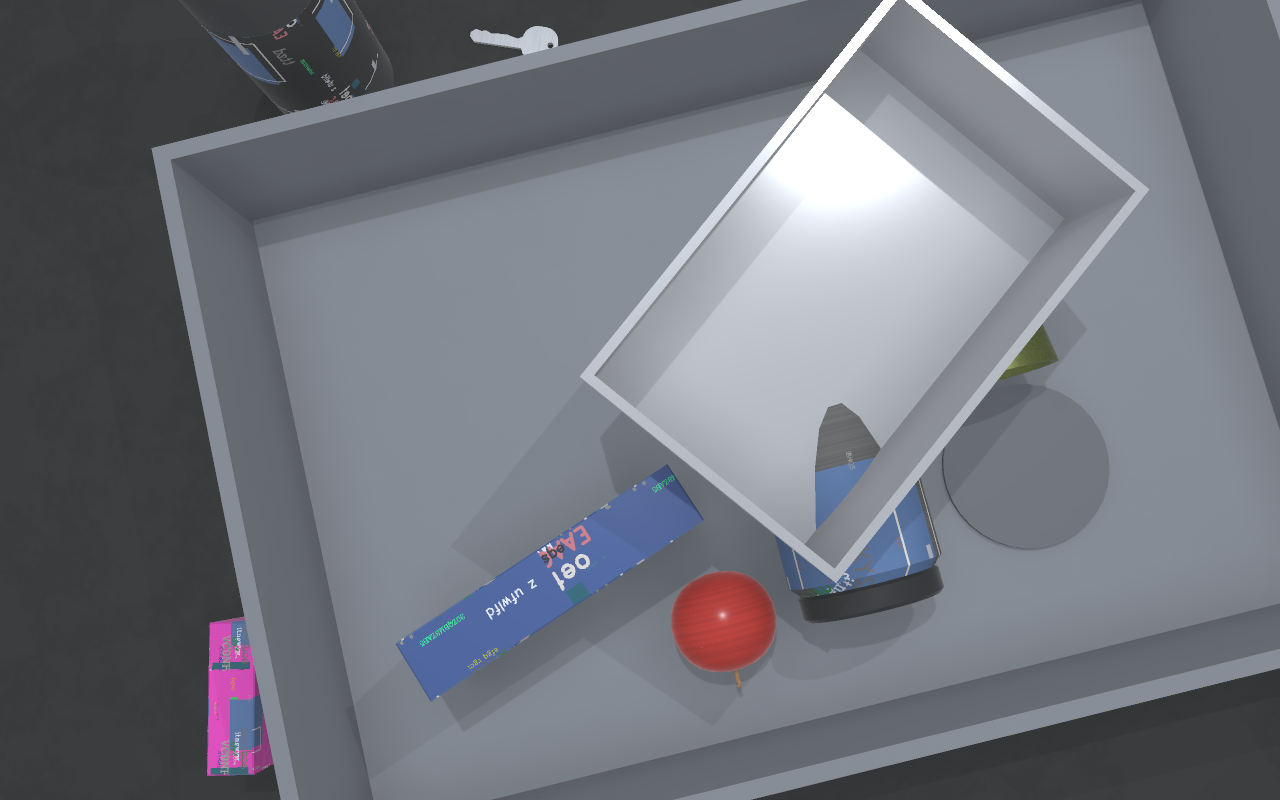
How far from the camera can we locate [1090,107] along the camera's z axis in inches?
27.87

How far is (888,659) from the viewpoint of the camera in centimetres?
67.1

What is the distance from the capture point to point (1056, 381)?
0.688 metres

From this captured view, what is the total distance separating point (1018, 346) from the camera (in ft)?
1.723

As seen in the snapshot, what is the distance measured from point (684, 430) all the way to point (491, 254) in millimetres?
193

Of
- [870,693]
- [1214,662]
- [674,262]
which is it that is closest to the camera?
[674,262]

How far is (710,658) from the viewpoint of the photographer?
623 mm

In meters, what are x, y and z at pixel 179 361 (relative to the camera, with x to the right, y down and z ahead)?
(-0.290, -0.024, 0.710)

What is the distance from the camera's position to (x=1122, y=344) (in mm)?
689

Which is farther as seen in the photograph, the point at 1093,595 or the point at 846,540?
the point at 1093,595

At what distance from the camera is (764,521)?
52.1cm

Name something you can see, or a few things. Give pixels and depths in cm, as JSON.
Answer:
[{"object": "box", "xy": [549, 582], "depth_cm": 58.6}, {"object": "bin", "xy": [865, 278], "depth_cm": 60.4}]

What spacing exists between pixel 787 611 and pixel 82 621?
0.432 metres

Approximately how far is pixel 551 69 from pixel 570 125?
8.5 centimetres

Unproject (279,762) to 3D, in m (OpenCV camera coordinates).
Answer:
(-0.179, 0.180, 0.560)

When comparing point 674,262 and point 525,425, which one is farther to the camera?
point 525,425

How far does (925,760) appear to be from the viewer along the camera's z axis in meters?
0.666

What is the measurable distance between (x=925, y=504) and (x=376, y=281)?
360mm
